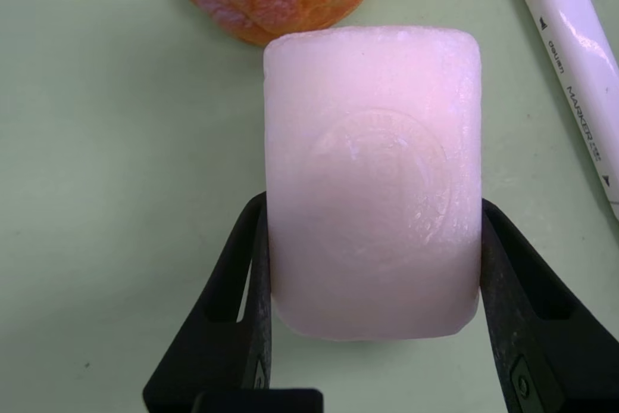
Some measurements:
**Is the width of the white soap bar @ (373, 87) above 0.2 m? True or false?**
false

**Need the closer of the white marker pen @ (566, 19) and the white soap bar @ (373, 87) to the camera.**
The nearer one is the white soap bar.

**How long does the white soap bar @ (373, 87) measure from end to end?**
That's around 0.086 m.

